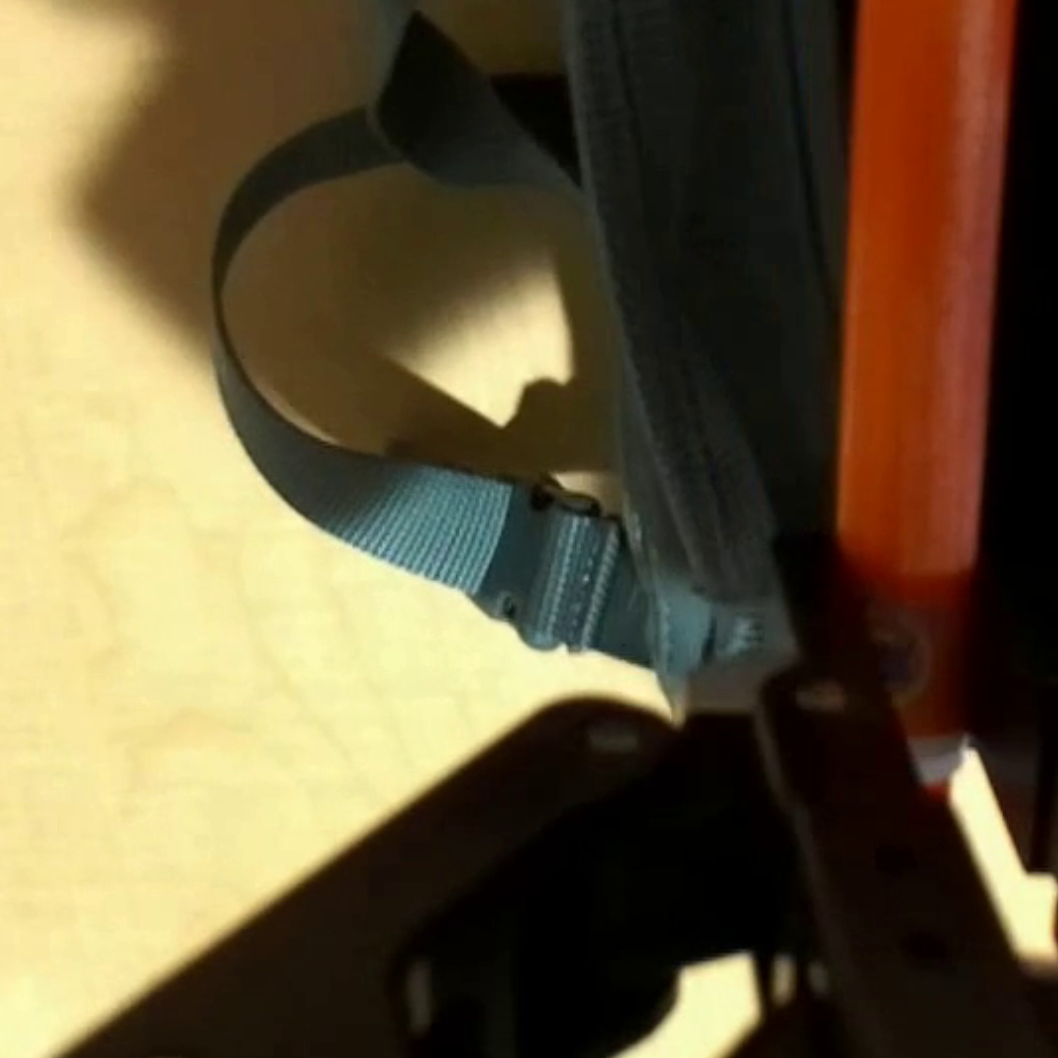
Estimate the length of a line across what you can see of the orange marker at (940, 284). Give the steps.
Actual size ≈ 1.5 cm
Edge pixels: (847, 278), (993, 288)
Size in the image = √((993 - 847)² + (288 - 278)²) = 146 px
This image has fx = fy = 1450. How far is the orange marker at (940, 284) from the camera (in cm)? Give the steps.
Depth = focal length × actual size / size in the image = 1450 × 1.5 / 146 = 14.9 cm
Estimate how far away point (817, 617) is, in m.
0.147
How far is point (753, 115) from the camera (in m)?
0.177
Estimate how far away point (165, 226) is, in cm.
34.2
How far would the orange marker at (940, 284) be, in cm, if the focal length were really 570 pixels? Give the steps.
Depth = focal length × actual size / size in the image = 570 × 1.5 / 146 = 5.9 cm
